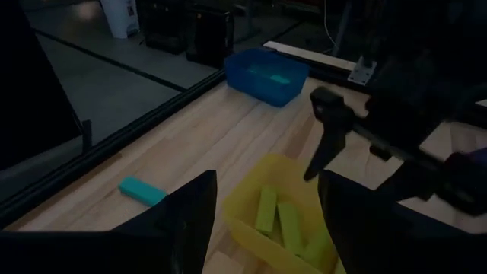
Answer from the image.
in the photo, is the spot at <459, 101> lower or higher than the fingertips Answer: The spot at <459, 101> is higher in the photo.
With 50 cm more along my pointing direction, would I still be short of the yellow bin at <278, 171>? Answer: No.
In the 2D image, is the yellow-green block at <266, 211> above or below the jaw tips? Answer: The yellow-green block at <266, 211> appears below the jaw tips in the 2D image.
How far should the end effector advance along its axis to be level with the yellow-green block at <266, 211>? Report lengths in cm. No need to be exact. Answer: Looking down the gripper's axis, the fingertips are behind the yellow-green block at <266, 211> by 19 cm.
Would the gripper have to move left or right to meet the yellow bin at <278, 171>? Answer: The yellow bin at <278, 171> lies to the gripper's right.
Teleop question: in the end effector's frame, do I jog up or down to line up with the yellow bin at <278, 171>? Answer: For pointing at the yellow bin at <278, 171>, the required vertical shift in the tool frame is down.
